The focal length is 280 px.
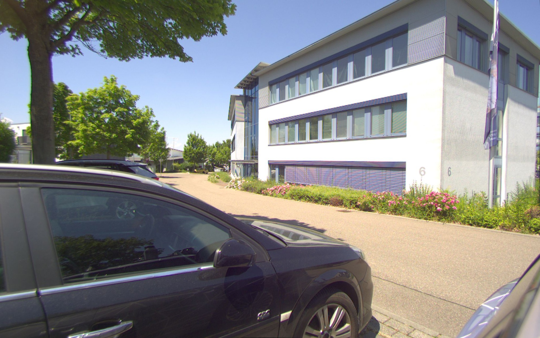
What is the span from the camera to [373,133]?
15.2 m

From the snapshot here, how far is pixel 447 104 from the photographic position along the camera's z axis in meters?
12.1

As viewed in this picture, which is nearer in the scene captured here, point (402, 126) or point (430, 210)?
point (430, 210)

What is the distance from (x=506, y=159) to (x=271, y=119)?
51.4 ft

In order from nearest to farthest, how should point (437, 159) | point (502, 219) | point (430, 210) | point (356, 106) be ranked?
point (502, 219)
point (430, 210)
point (437, 159)
point (356, 106)

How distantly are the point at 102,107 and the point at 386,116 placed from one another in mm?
22384

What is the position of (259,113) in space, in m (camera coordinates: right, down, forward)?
(-0.64, -4.47, 24.88)

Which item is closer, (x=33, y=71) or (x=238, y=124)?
(x=33, y=71)

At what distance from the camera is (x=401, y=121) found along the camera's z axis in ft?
45.8

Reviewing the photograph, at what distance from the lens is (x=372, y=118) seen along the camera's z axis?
1680cm

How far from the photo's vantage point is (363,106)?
15.7 metres

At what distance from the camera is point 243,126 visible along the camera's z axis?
1289 inches

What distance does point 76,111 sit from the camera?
73.1 ft

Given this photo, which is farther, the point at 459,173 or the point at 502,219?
the point at 459,173

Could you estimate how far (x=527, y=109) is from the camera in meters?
17.7

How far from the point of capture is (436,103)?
12.2m

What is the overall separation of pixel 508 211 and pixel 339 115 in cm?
1045

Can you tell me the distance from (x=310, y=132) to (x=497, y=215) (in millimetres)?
14303

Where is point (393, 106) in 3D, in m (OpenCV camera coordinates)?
(6.44, -2.92, 14.18)

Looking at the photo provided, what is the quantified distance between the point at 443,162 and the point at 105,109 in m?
25.2

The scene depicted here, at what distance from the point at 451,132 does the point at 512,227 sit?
6.16m

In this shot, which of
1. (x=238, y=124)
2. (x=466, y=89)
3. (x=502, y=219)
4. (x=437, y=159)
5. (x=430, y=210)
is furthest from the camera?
(x=238, y=124)

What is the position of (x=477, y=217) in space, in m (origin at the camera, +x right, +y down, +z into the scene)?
(5.98, 1.39, 7.89)
